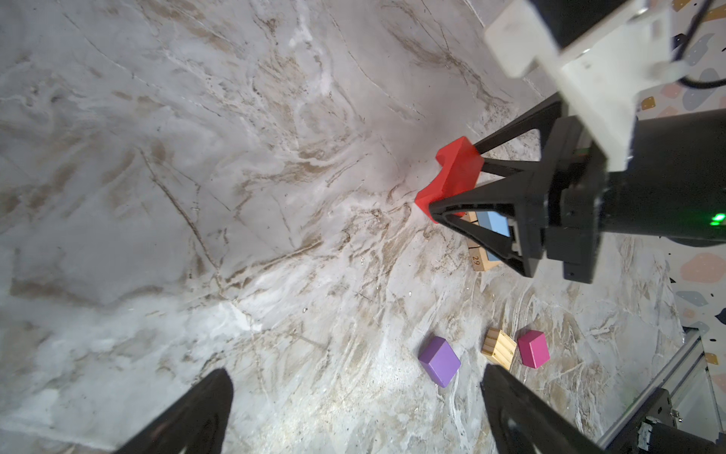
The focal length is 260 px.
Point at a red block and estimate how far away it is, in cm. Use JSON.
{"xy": [459, 159], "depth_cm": 20.8}
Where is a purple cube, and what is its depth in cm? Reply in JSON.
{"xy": [439, 361], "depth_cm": 24.1}
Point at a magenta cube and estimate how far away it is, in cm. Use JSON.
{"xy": [533, 342], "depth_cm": 29.8}
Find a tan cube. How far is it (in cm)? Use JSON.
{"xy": [500, 347], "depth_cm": 27.6}
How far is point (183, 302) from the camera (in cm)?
17.7
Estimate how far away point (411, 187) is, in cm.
26.8
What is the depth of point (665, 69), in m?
0.107
